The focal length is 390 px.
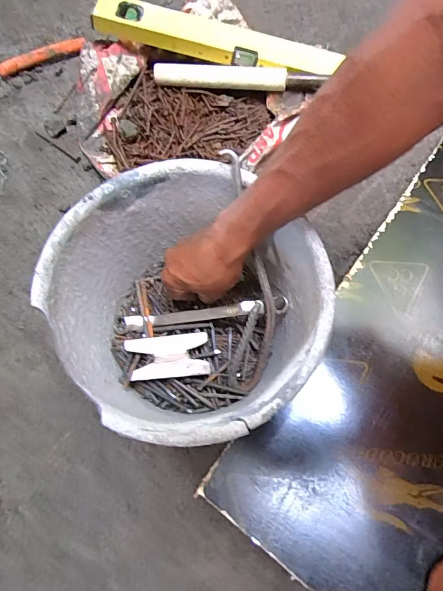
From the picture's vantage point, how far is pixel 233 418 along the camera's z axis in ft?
1.11

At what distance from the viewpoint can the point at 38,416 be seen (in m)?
0.51

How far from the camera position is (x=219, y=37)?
62.9 centimetres

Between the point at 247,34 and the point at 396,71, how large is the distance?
1.642 feet

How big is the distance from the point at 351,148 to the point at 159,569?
0.48 metres

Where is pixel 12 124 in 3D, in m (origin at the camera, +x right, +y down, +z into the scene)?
(-0.347, -0.284, 0.647)

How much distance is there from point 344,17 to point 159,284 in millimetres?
659

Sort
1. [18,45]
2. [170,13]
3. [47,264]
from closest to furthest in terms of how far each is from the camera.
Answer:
1. [47,264]
2. [170,13]
3. [18,45]

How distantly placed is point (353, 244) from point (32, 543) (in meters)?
0.58

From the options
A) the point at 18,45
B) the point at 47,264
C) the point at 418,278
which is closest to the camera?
the point at 47,264

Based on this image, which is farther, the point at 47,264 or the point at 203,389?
the point at 203,389

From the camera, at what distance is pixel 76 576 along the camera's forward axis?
448 millimetres

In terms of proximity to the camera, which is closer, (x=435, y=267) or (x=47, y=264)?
(x=47, y=264)

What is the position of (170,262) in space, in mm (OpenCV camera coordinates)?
(-57, -37, 435)

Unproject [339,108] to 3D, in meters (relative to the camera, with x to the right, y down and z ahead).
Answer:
(0.081, -0.129, 0.267)

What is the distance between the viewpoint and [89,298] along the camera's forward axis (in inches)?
17.44

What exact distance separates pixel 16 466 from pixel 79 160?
1.493 feet

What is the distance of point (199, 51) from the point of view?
2.054ft

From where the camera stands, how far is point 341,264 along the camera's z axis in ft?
1.92

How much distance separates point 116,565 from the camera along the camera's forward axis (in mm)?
453

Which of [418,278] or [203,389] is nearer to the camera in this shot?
[203,389]

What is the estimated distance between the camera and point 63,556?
17.89 inches

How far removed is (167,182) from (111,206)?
6.5cm
